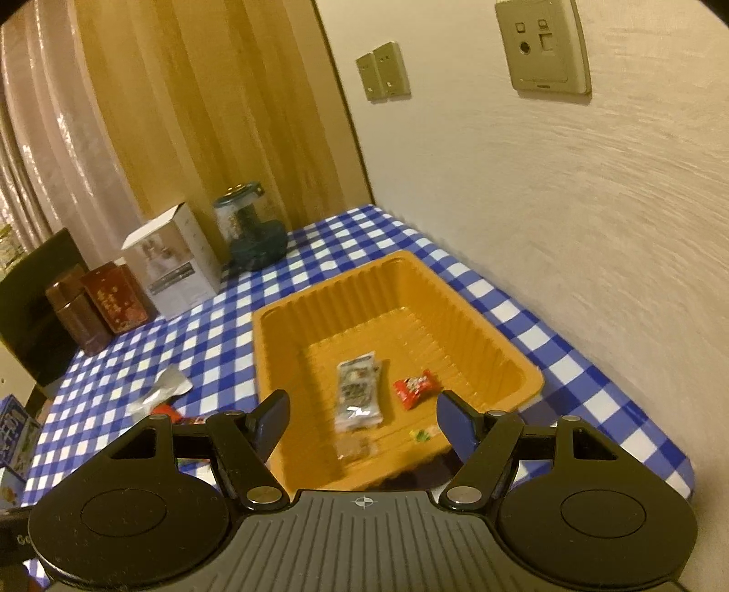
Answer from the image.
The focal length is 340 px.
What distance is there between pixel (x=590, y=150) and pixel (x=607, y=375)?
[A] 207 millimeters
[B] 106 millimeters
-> A
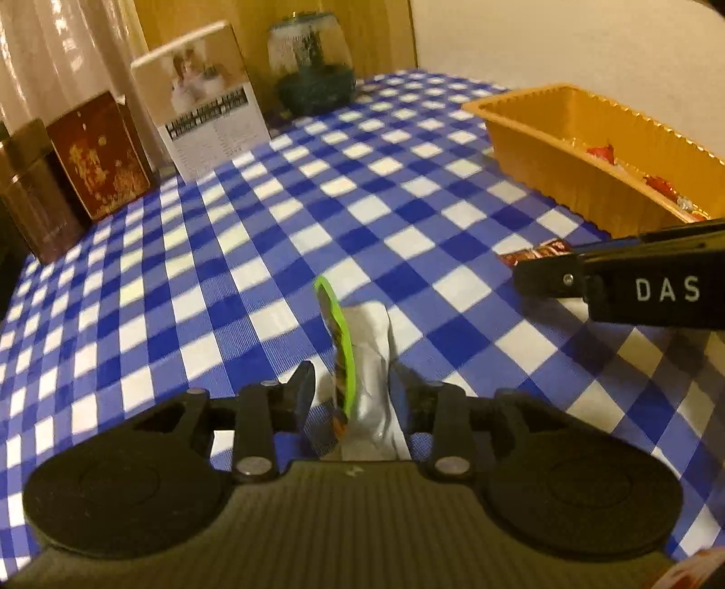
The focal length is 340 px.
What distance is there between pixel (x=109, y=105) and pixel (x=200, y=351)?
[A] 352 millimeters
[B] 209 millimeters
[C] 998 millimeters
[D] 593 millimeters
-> A
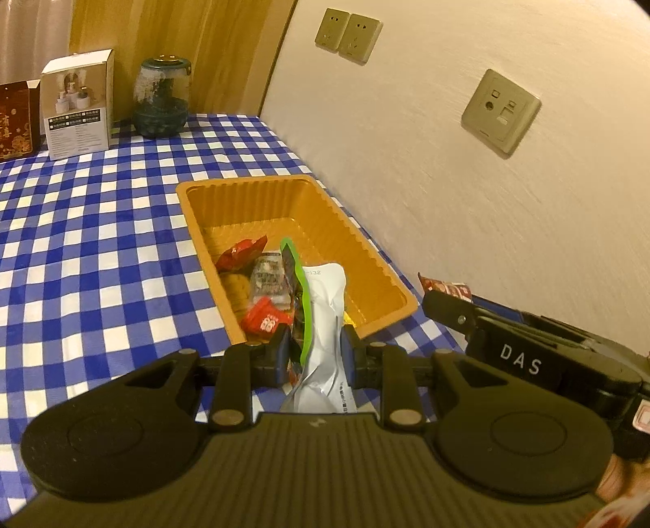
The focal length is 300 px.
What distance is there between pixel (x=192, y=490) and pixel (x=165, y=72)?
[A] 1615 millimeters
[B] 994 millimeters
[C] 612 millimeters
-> C
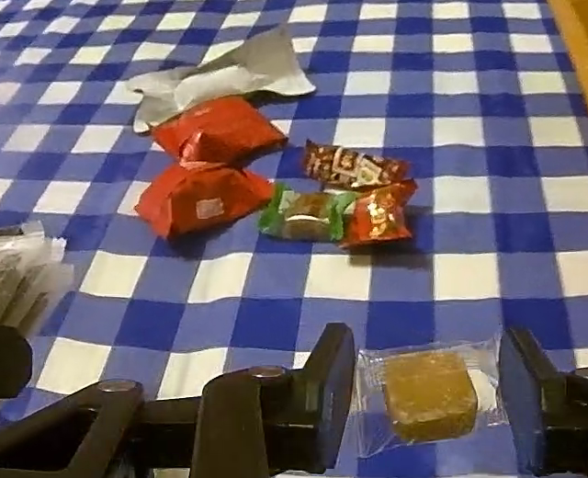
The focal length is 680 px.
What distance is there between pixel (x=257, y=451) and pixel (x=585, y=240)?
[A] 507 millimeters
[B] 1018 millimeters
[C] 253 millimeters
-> C
